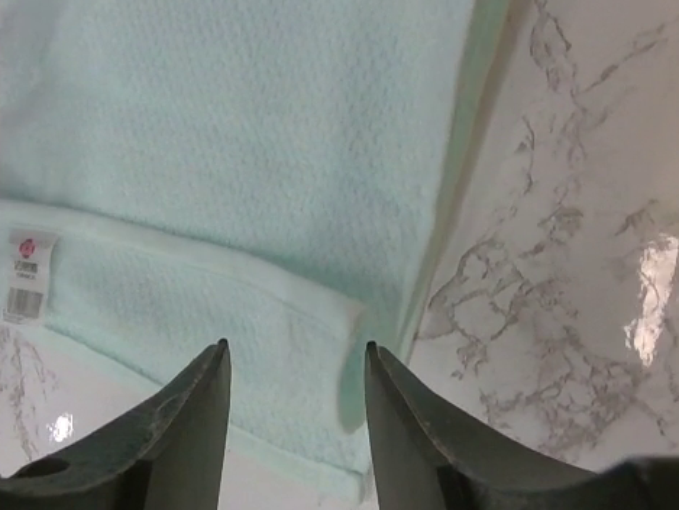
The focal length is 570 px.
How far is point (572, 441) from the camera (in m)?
0.189
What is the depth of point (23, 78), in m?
0.281
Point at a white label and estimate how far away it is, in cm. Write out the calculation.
Position in the image: (31, 245)
Endpoints: (25, 323), (34, 230)
Apparent size = √((34 - 25)² + (323 - 230)²) = 93 px
True size ≈ 4.6 cm
Depth = focal length × true size / apparent size = 570 × 4.6 / 93 = 28.2 cm
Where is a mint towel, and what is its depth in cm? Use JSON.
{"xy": [236, 110], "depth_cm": 22.9}
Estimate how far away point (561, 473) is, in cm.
7.1
